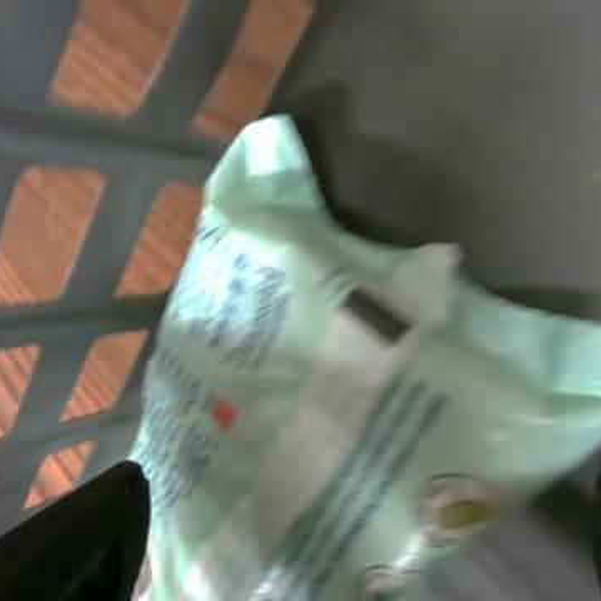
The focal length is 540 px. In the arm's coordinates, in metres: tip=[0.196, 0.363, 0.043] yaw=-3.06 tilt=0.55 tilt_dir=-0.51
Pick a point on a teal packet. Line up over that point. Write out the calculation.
Teal packet: pixel (378, 401)
Spot straight below the gripper: (362, 494)
Error right in the image ≈ 0.007 m
Error up in the image ≈ 0.022 m
Image right, in the arm's axes = (cos(yaw), sin(yaw)) = (cos(-3.06), sin(-3.06)) = (-0.997, -0.082)
Image up, in the arm's axes = (-sin(yaw), cos(yaw)) = (0.082, -0.997)
Move = error right × image right + error up × image up = 0.007 × (-0.997, -0.082) + 0.022 × (0.082, -0.997) = (-0.005, -0.023) m
New position = tip + move = (0.196, 0.363) + (-0.005, -0.023) = (0.191, 0.340) m
Distance to move = √((-0.005)² + (-0.023)²) = 0.024 m
Already lined up (within 0.02 m)? 0.024 ≥ 0.02, so no
